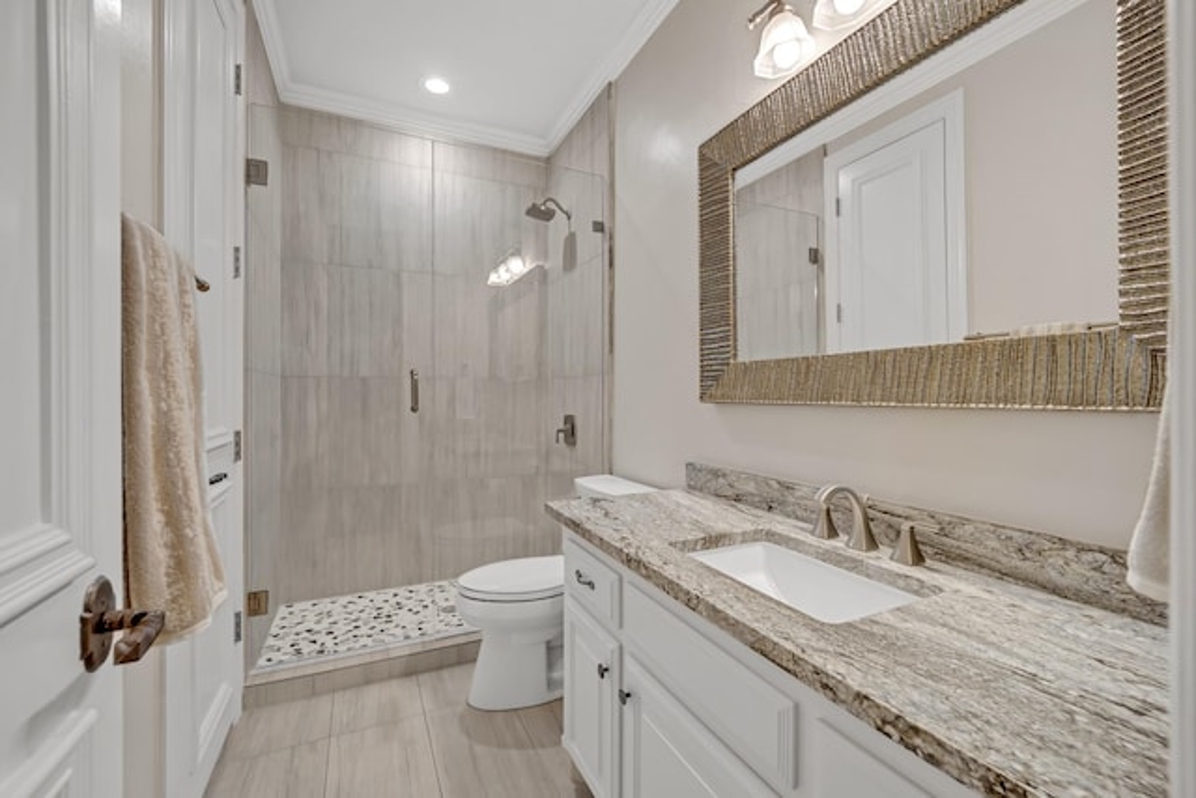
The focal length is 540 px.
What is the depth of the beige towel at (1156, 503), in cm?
42.4
